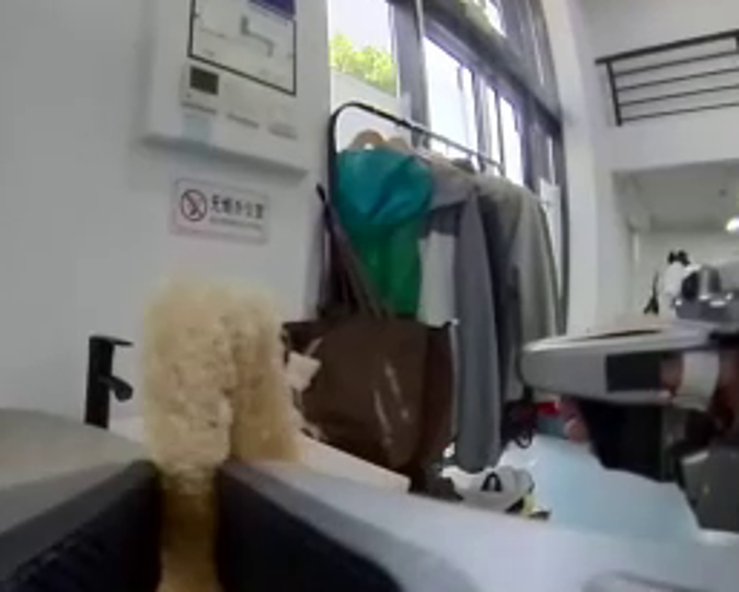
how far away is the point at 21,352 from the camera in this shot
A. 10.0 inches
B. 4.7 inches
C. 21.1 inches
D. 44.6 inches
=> C
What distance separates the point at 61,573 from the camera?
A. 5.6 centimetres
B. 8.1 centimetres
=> A
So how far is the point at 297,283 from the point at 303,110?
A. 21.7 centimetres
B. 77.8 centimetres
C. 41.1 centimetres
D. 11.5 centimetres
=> C
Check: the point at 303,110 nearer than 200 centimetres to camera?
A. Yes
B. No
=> A
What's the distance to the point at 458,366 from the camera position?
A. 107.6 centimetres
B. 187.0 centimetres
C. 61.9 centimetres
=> A
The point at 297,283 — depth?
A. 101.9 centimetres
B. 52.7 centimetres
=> A
